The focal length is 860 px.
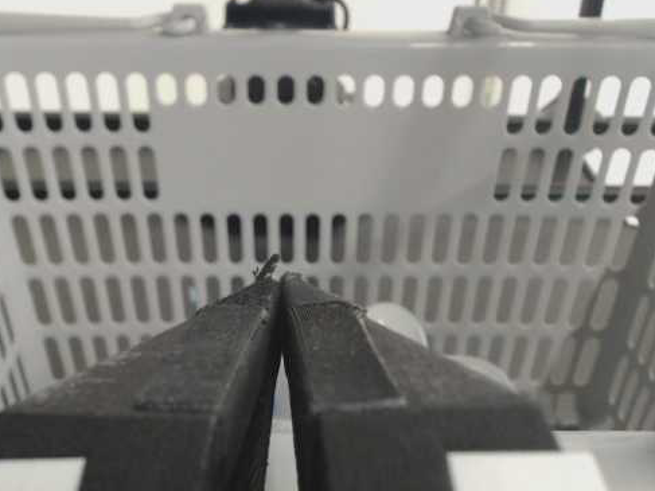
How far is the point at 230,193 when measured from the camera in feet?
1.64

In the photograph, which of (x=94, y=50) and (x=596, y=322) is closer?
(x=94, y=50)

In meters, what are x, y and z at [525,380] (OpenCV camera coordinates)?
(0.135, 0.092, 0.588)

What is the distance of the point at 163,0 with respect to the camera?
105.4 centimetres

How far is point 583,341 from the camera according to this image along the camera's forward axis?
1.889 feet

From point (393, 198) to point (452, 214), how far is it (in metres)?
0.04

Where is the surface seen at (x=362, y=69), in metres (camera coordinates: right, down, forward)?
(0.018, -0.092, 0.448)

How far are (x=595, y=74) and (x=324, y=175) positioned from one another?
157 millimetres

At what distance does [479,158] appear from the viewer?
0.50m

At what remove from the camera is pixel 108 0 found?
3.457ft

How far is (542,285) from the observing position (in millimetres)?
556

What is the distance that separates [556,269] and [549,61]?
153 millimetres

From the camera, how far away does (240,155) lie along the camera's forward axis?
0.49 meters

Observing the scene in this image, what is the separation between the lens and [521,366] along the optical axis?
0.59 m

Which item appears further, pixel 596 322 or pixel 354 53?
pixel 596 322

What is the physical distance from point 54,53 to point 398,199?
211mm

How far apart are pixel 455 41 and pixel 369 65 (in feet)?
0.15

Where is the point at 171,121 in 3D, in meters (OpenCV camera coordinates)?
(-0.087, -0.069, 0.475)

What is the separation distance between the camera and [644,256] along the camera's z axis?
532 millimetres

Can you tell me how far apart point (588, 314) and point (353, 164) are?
19.5 cm
